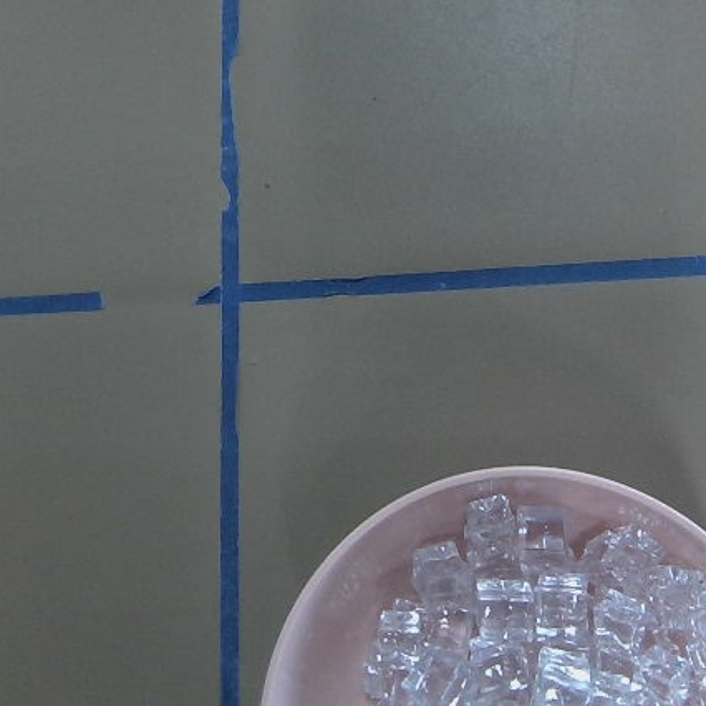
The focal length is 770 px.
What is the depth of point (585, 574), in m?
0.341
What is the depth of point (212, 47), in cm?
42.9
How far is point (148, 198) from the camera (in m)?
0.422
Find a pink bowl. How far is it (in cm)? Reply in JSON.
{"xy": [323, 640], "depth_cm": 31.6}
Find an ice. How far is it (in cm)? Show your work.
Position in the image: (504, 599)
Edge pixels: (505, 579), (505, 640)
Span in pixels = 640 - 579 = 61 px
Actual span ≈ 2.6 cm
Distance from the camera = focal length × actual span / span in pixels = 770 × 2.6 / 61 = 32.8 cm
